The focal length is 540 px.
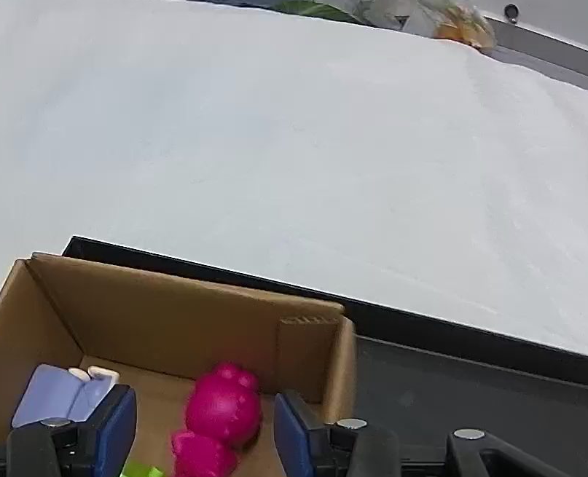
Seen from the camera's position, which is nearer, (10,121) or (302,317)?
(302,317)

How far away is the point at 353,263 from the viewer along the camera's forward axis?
14.29 inches

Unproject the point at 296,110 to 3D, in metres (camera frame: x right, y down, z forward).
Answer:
(0.004, -0.109, 0.455)

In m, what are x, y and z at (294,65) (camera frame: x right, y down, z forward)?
(0.004, -0.162, 0.494)

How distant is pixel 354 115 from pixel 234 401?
0.957ft

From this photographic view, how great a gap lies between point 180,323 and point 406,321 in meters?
0.128

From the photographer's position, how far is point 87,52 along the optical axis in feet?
1.662

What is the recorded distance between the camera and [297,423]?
0.110m

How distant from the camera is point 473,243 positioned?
0.380 meters

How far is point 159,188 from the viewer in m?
0.395

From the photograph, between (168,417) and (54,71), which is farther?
(54,71)

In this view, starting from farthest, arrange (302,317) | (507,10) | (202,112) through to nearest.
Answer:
(507,10) > (202,112) > (302,317)

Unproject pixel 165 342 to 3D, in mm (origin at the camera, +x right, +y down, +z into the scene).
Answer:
(-61, 50, 254)

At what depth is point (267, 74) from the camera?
0.484 m

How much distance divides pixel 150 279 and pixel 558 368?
0.787 feet

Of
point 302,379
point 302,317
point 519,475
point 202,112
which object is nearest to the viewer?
point 519,475

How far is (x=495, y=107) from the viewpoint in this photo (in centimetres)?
47.7

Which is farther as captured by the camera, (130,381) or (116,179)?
(116,179)

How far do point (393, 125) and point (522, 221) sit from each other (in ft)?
0.440

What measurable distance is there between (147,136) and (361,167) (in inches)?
6.86

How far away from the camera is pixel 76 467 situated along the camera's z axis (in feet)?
0.283

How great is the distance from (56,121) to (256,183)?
194 millimetres

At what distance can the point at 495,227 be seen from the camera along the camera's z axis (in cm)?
39.1
